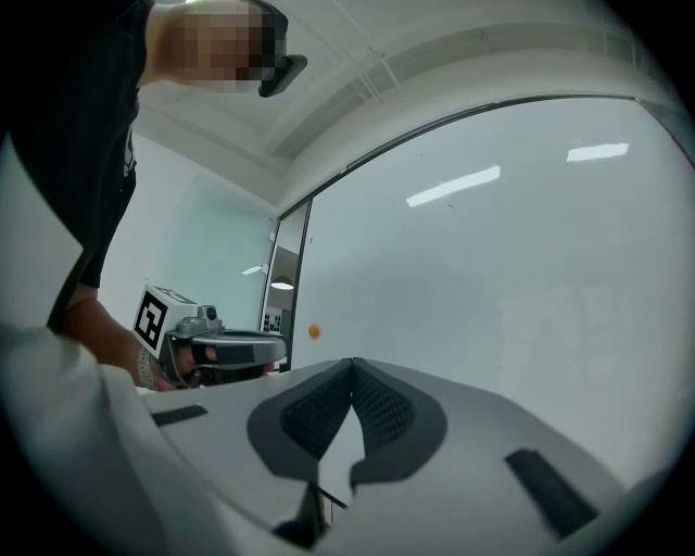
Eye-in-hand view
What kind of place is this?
An indoor room with white walls
When you look at this photo, can you tell me which of the two, the spot at (273, 134) or the spot at (364, 199), is positioned farther away from the camera that took it?
spot at (273, 134)
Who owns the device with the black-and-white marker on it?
Can't tell from the photo
What's the camera's distance to the spot at (431, 222)? Use centimeters.
25.6
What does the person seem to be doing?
They seem to be holding or operating a hand-held gripper device with a marker cube on it.
